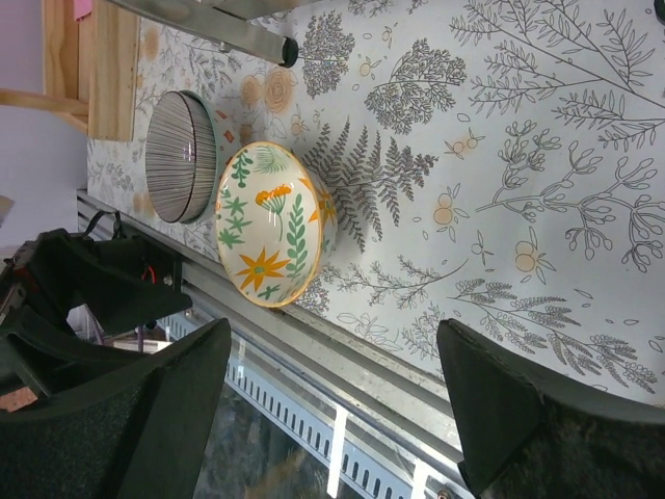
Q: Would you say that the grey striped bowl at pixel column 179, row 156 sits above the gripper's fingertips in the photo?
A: Yes.
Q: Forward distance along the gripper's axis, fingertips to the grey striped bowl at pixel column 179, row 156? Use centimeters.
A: I'd say 25.5 centimeters.
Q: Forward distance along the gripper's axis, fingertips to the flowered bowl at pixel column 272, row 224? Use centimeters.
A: I'd say 16.8 centimeters.
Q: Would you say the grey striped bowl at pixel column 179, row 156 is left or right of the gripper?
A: It's left for the grey striped bowl at pixel column 179, row 156.
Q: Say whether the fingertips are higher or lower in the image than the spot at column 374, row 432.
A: The fingertips are higher in the image.
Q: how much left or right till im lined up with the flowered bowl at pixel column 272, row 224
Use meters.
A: 0.055 meters left, approximately.
